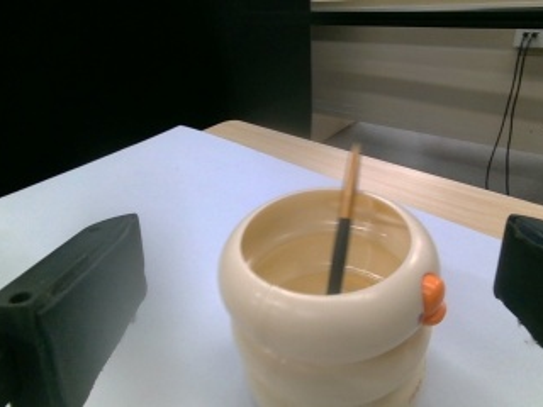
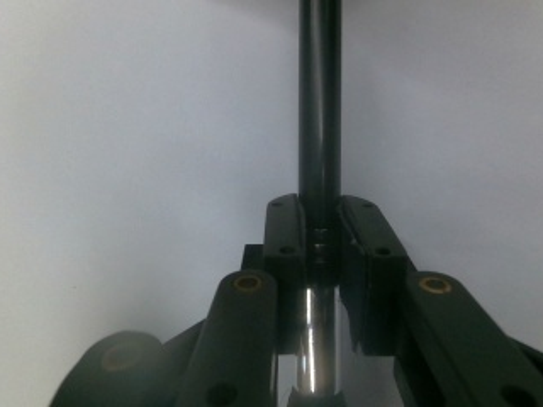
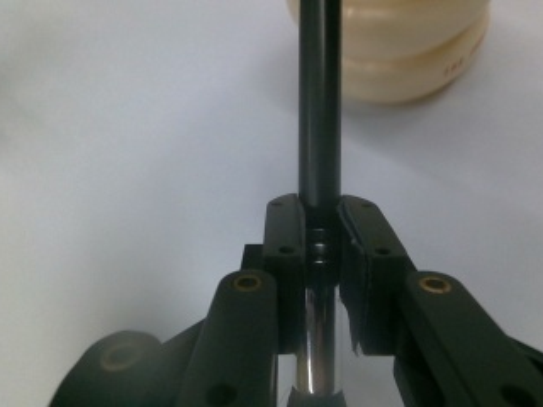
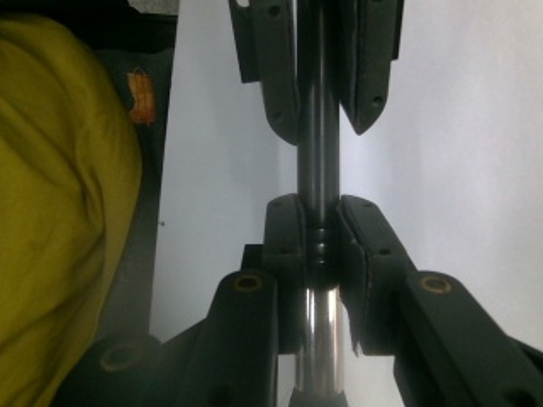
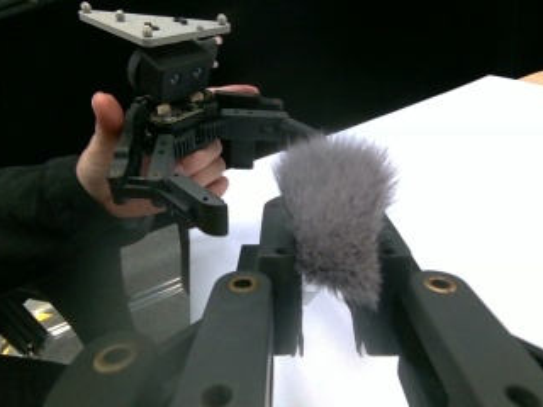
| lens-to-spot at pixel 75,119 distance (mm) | 1067 |
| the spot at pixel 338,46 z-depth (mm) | 1008 |
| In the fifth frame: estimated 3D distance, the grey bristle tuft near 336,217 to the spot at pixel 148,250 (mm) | 1745 |
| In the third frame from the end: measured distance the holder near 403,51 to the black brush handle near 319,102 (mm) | 101 |
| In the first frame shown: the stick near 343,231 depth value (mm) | 190 |
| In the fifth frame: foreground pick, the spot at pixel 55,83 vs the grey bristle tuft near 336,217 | grey bristle tuft near 336,217 |
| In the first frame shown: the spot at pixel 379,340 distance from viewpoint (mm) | 140 |
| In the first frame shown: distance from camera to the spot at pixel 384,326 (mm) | 139 |
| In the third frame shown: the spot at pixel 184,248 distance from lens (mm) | 208 |
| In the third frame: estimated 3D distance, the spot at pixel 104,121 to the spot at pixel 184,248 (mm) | 127 |
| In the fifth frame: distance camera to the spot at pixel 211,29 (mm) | 233 |
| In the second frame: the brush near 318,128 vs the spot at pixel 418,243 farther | spot at pixel 418,243 |
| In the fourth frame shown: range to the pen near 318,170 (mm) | 92 |
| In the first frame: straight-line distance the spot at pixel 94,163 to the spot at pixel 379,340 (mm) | 493 |
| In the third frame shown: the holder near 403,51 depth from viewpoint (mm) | 166 |
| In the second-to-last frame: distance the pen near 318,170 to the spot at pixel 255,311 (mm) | 43 |
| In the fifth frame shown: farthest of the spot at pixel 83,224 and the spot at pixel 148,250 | spot at pixel 148,250 |
